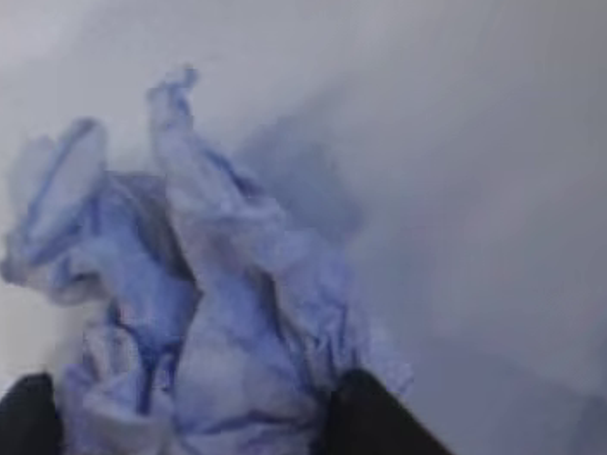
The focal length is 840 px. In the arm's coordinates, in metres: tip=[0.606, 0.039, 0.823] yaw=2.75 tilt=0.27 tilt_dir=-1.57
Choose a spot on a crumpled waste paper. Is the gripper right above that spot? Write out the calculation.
Crumpled waste paper: pixel (192, 355)
Spot straight below the gripper: (188, 398)
Error right in the image ≈ 0.002 m
Error up in the image ≈ 0.009 m
Image right, in the arm's axes = (cos(yaw), sin(yaw)) = (cos(2.75), sin(2.75)) = (-0.924, 0.382)
Image up, in the arm's axes = (-sin(yaw), cos(yaw)) = (-0.382, -0.924)
Move = error right × image right + error up × image up = 0.002 × (-0.924, 0.382) + 0.009 × (-0.382, -0.924) = (-0.005, -0.008) m
Goal = tip + move = (0.606, 0.039) + (-0.005, -0.008) = (0.601, 0.031) m
Distance to move = √((-0.005)² + (-0.008)²) = 0.009 m
Lined up (within 0.02 m)? 0.009 < 0.02, so yes
